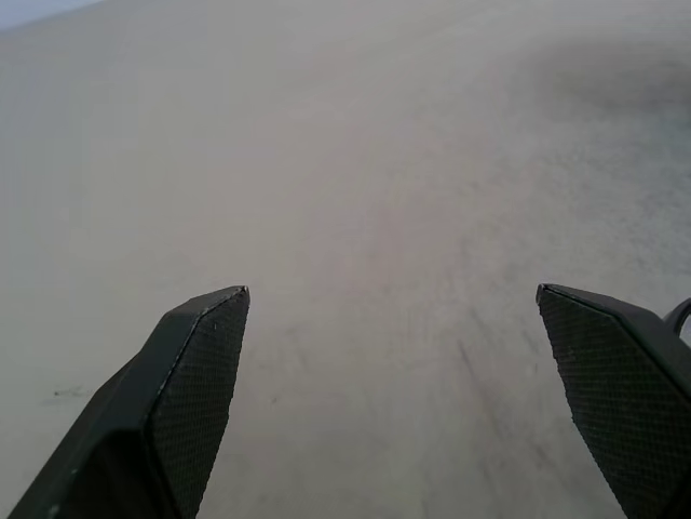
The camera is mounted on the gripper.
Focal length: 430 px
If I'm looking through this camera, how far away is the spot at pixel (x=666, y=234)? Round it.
approximately 16 cm

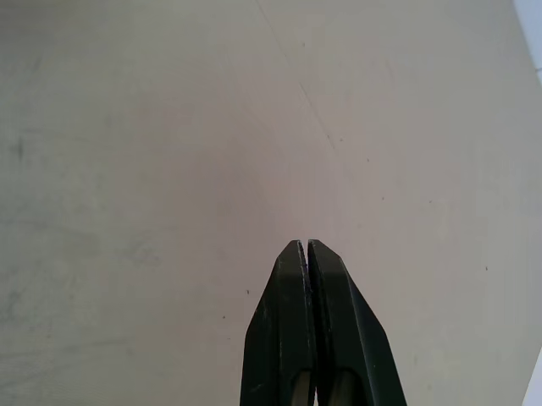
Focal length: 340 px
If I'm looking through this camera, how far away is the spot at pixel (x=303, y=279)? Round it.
approximately 8 cm

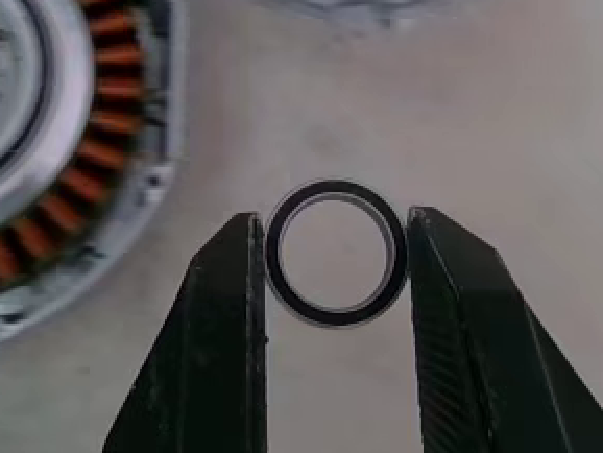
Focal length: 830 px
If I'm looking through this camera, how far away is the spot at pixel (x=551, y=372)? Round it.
approximately 8 cm

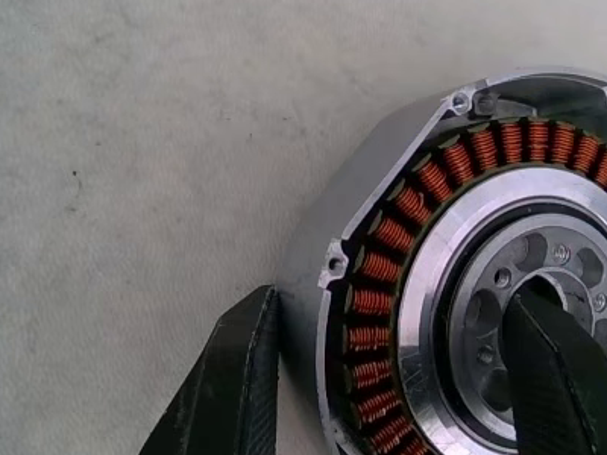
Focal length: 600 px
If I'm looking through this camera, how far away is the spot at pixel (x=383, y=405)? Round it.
approximately 10 cm

